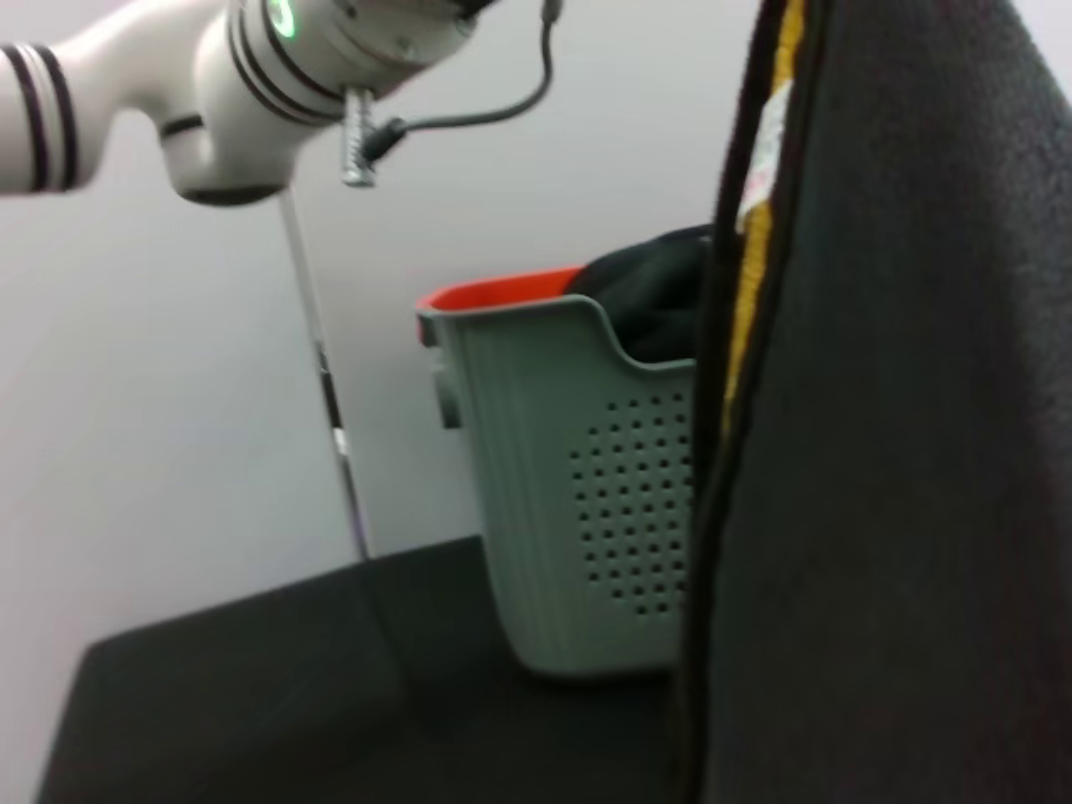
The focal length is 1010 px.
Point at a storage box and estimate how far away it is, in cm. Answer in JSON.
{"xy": [587, 486], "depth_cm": 47.7}
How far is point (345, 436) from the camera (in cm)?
74.3
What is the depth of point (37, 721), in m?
0.703
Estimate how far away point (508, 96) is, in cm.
74.9
